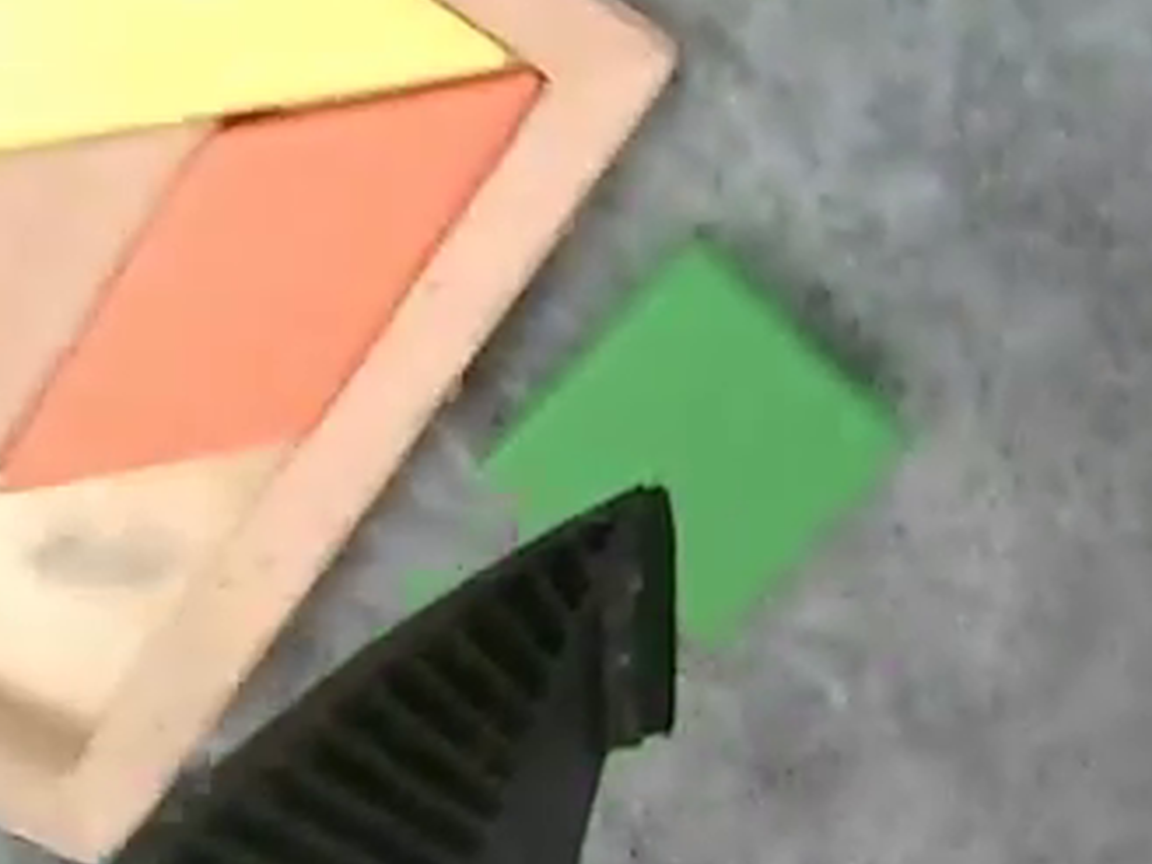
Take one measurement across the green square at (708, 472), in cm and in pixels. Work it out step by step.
True span: about 3.8 cm
Opposite edges: (582, 353), (801, 560)
Span in pixels = sqrt((801 - 582)^2 + (560 - 353)^2) = 301 px
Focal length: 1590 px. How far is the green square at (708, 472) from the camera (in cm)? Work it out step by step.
Distance from the camera = focal length * true span / span in pixels = 1590 * 3.8 / 301 = 20.1 cm
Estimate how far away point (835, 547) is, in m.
0.207
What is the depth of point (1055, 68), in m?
0.190
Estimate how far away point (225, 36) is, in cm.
16.6
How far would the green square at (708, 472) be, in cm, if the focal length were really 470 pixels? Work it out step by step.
Distance from the camera = focal length * true span / span in pixels = 470 * 3.8 / 301 = 5.9 cm
